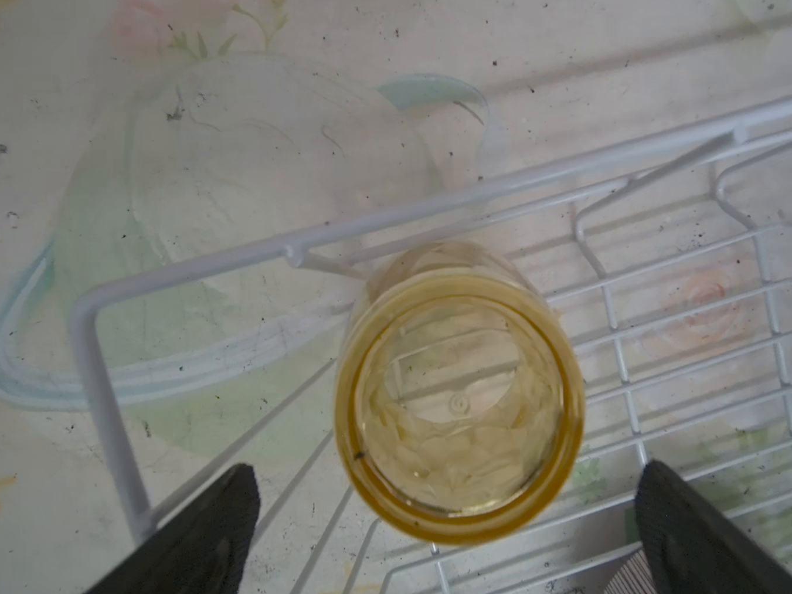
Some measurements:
**Question:** How far apart are the fingertips and the yellow tumbler at (459, 406), in m? Reply in plain English.
**Answer:** The straight-line distance between the gripper tips and the yellow tumbler at (459, 406) is 0.120 m.

